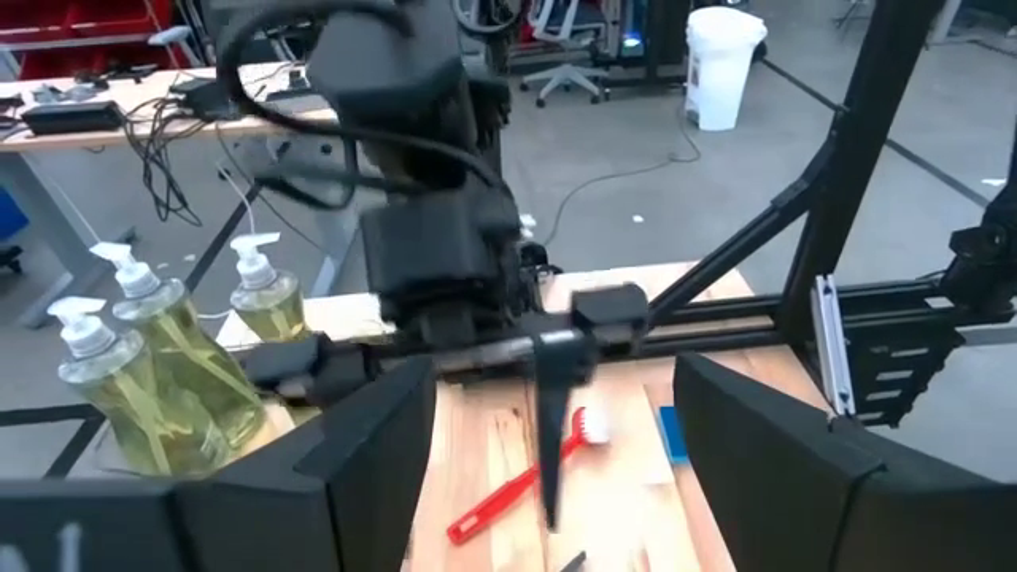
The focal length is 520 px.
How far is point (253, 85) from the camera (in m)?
1.84
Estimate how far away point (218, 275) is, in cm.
233.1
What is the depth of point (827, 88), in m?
3.58
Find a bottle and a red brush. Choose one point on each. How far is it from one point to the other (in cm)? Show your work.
Bottle: at (196, 366), depth ≈ 50.9 cm
Red brush: at (588, 434), depth ≈ 52.8 cm
Difference across the image ≈ 40.0 cm
Depth difference = 52.8 − 50.9 = 1.9 cm
Straight-line distance = √(difference across the image² + depth difference²) = √(40.0² + 1.9²) = 40.0 cm
